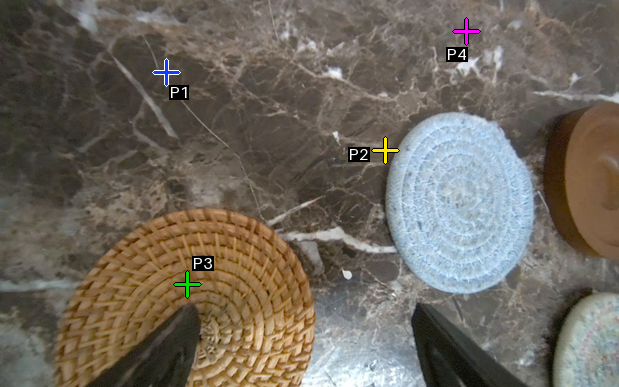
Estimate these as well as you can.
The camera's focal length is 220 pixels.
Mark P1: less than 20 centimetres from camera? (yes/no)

Yes

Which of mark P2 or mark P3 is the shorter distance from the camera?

Mark P3

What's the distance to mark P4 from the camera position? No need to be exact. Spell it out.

Fifteen centimetres

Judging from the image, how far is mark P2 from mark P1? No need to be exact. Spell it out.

Twelve centimetres

